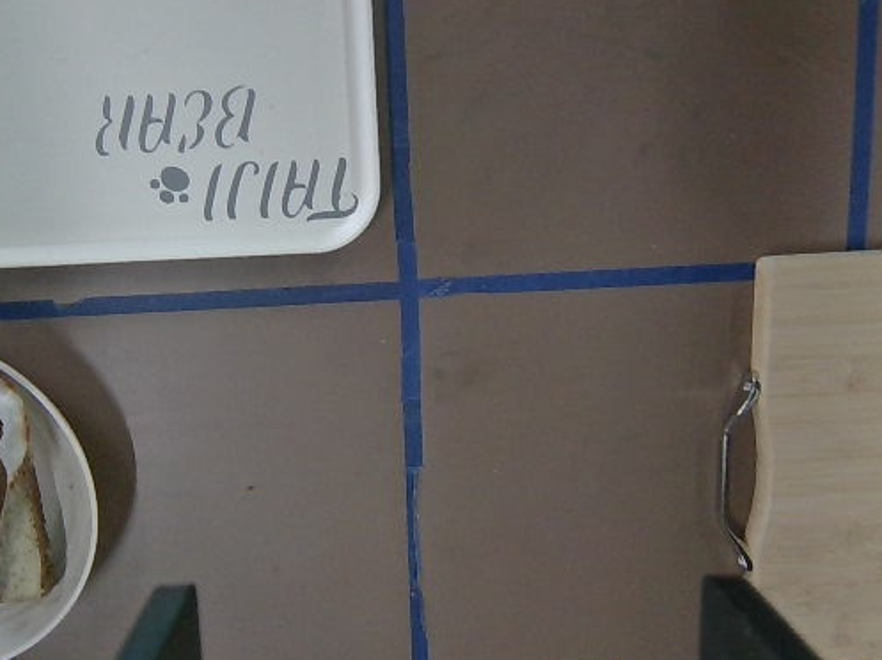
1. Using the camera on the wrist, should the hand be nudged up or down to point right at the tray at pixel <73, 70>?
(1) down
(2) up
2
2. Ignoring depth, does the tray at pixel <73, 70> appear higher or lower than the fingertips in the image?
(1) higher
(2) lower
1
